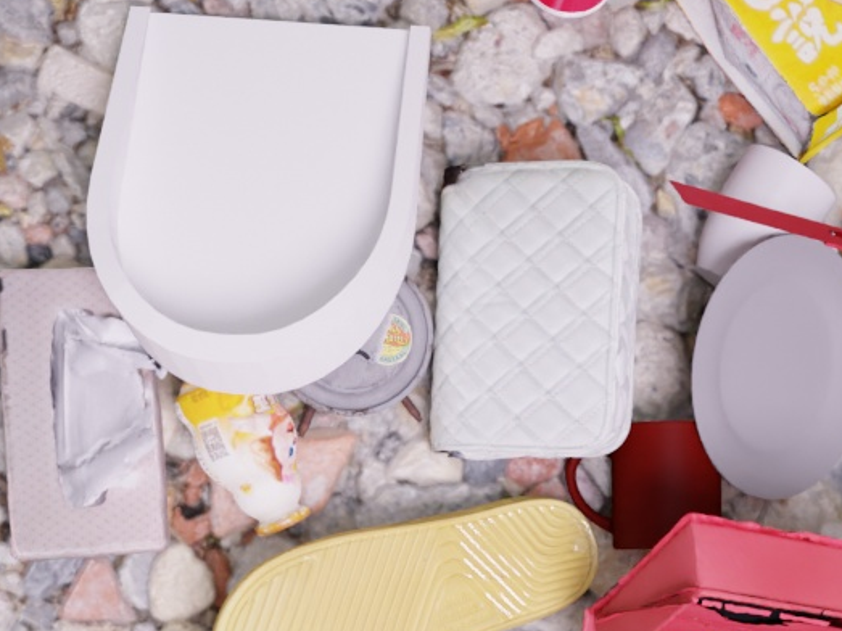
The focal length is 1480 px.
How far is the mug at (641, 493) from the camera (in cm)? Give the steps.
Edge pixels: (576, 508), (703, 445)
True size ≈ 9.5 cm
Apparent size = √((703 − 576)² + (508 − 445)²) = 142 px
Distance from the camera = focal length × true size / apparent size = 1480 × 9.5 / 142 = 99.0 cm
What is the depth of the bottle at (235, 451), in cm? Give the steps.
Edge pixels: (208, 390), (267, 535)
True size ≈ 9.9 cm
Apparent size = √((267 − 208)² + (535 − 390)²) = 157 px
Distance from the camera = focal length × true size / apparent size = 1480 × 9.9 / 157 = 93.3 cm
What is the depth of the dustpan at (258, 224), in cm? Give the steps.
Edge pixels: (258, 18), (258, 393)
True size ≈ 22.9 cm
Apparent size = 393 − 18 = 375 px
Distance from the camera = focal length × true size / apparent size = 1480 × 22.9 / 375 = 90.4 cm
